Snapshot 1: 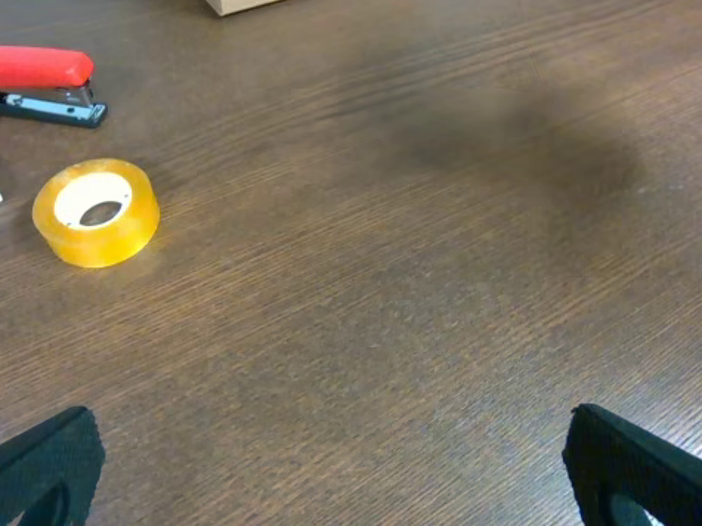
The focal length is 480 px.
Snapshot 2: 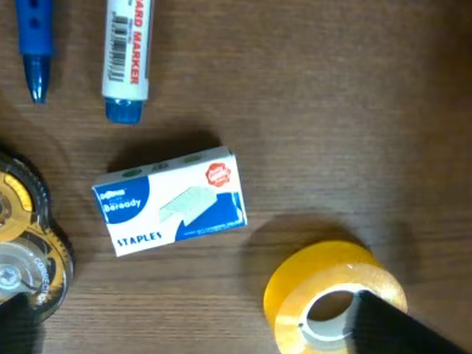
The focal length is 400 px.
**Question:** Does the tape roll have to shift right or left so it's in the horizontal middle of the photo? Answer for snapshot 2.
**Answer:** Left.

